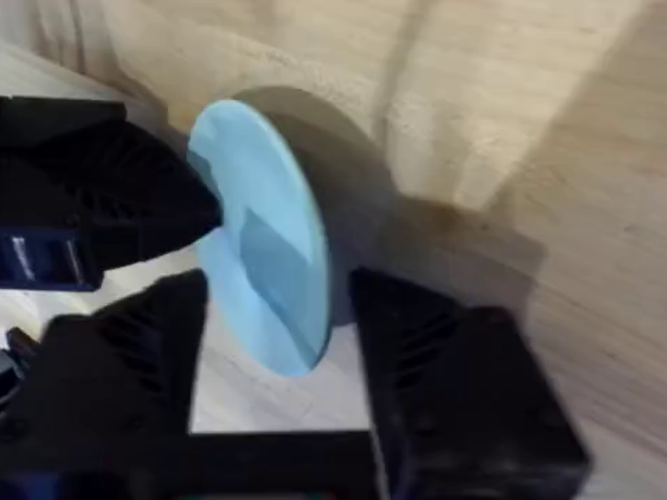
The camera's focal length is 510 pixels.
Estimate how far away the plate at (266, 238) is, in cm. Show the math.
Real size ≈ 11.3 cm
Edges: (213, 103), (306, 371)
Size in pixels = √((306 − 213)² + (371 − 103)²) = 284 px
Distance = focal length × real size ÷ size in pixels = 510 × 11.3 ÷ 284 = 20.3 cm
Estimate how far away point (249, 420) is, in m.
0.318
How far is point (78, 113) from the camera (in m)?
0.233
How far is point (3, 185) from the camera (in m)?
0.195
